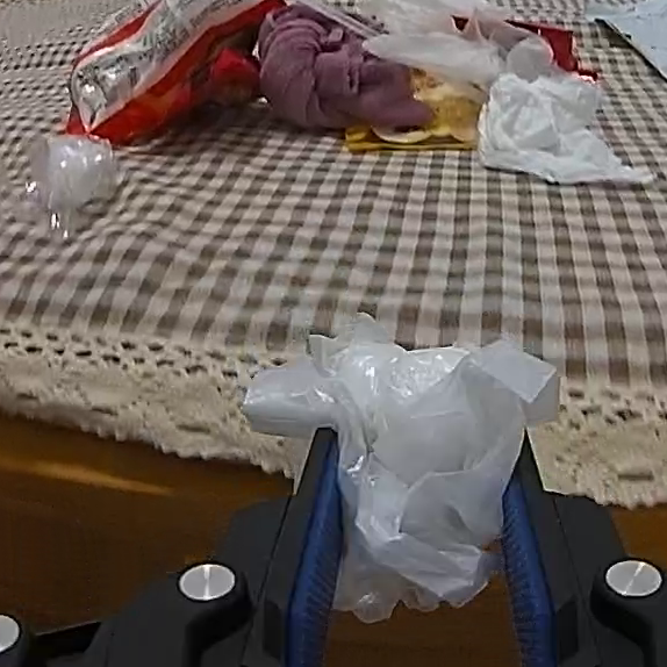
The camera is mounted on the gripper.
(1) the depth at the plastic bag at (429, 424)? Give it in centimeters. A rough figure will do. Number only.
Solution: 11
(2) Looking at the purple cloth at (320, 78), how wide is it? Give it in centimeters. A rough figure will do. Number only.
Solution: 5
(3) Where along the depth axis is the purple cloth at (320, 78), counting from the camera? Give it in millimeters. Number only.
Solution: 354
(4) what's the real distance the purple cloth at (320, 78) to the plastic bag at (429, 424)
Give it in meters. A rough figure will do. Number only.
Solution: 0.28
